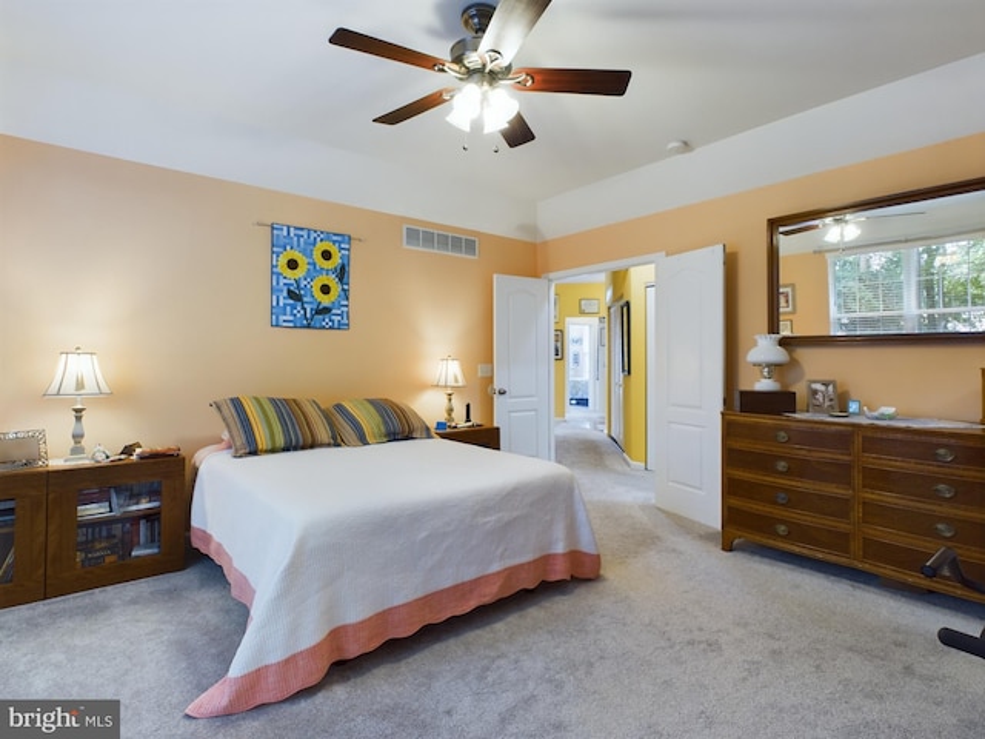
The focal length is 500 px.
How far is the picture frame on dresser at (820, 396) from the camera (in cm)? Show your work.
Endpoints: (822, 379), (822, 413)
Actual size ≈ 21.2 cm
Size in pixels = 413 − 379 = 34 px
Distance = focal length × actual size / size in pixels = 500 × 21.2 / 34 = 311.8 cm
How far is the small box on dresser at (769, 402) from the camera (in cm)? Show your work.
Endpoints: (734, 402), (796, 402)
Actual size ≈ 38.9 cm
Size in pixels = 796 − 734 = 62 px
Distance = focal length × actual size / size in pixels = 500 × 38.9 / 62 = 313.7 cm
